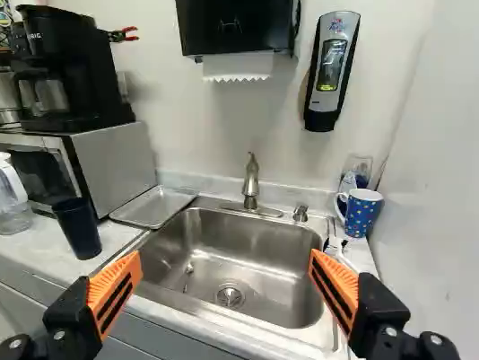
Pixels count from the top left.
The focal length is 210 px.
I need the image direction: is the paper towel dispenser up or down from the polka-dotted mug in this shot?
up
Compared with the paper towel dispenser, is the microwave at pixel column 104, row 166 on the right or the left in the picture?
left
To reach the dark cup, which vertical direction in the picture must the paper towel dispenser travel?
down
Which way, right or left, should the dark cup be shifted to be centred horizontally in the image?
right
